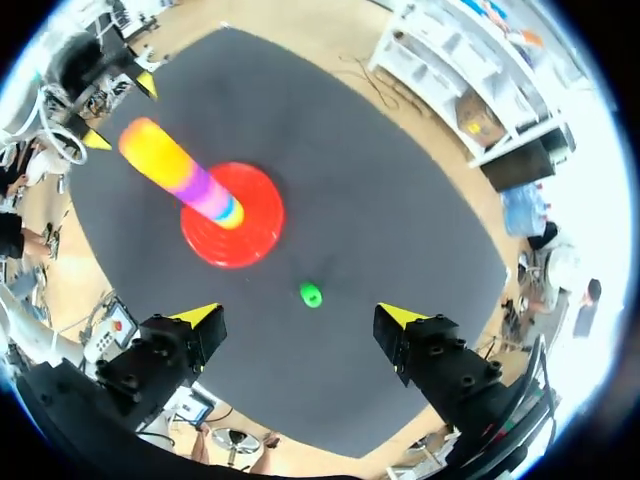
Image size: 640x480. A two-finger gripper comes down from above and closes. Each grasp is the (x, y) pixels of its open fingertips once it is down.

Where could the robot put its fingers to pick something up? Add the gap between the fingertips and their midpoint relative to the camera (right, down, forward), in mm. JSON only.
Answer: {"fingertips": [[297, 300], [322, 286]], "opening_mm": 45, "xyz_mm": [4, 91, 312]}

